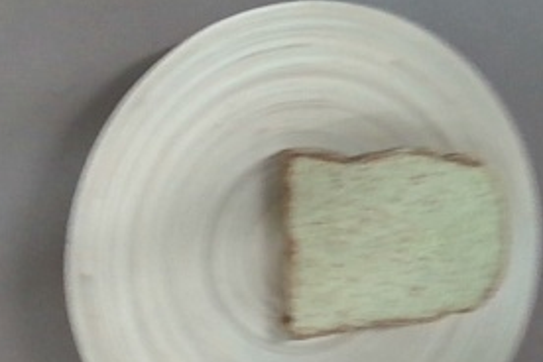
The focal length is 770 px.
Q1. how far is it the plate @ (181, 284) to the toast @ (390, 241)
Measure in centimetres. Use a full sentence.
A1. The estimated distance from the toast @ (390, 241) to the plate @ (181, 284) is 13.3cm.

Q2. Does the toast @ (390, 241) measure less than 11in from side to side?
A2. yes

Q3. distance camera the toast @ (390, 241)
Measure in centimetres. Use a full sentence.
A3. The toast @ (390, 241) lies at roughly 47.9cm from the camera.

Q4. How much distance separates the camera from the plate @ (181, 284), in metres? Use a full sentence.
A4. From the lens, the plate @ (181, 284) is about 0.468m away.

